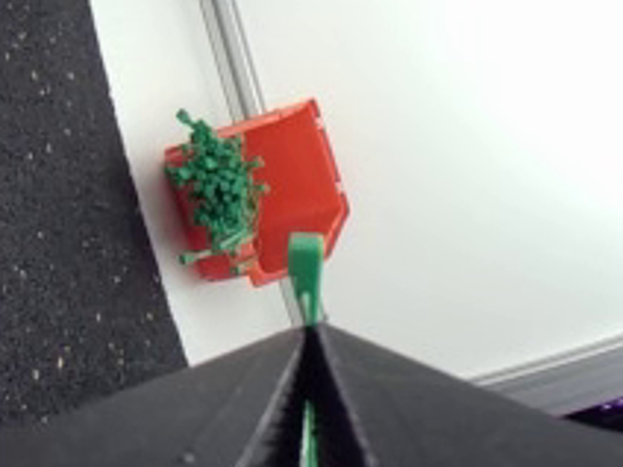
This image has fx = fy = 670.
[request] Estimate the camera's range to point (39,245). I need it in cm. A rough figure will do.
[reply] 38 cm
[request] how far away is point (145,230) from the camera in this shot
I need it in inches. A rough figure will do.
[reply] 21 in
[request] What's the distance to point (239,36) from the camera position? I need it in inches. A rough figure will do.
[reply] 34 in
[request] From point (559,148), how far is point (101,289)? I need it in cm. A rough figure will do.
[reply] 63 cm
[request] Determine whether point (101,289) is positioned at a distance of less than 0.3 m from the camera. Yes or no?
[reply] no
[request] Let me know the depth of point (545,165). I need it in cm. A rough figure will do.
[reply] 84 cm
